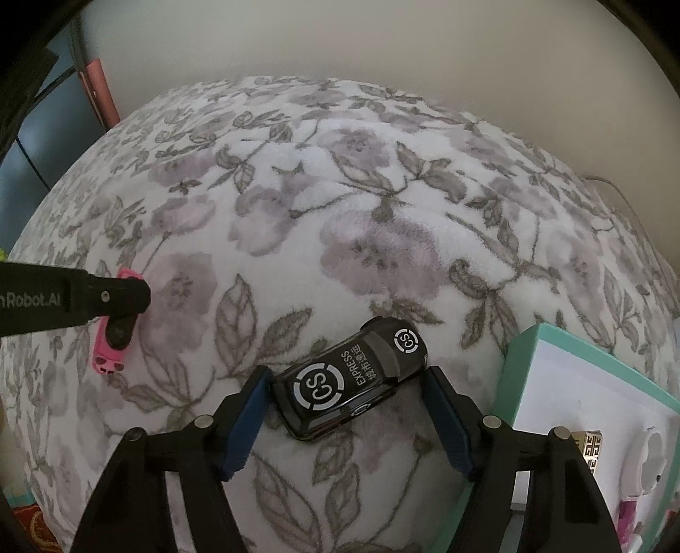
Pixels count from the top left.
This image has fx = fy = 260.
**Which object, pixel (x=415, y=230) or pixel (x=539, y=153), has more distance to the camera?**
pixel (x=539, y=153)

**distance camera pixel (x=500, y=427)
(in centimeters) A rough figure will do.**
7cm

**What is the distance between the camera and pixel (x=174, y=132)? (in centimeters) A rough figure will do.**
26cm

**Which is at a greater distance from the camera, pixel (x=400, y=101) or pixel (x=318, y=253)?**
pixel (x=400, y=101)

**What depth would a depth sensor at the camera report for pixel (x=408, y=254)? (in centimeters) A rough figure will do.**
15cm

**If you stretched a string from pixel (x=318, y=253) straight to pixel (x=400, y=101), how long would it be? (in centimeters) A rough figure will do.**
26cm

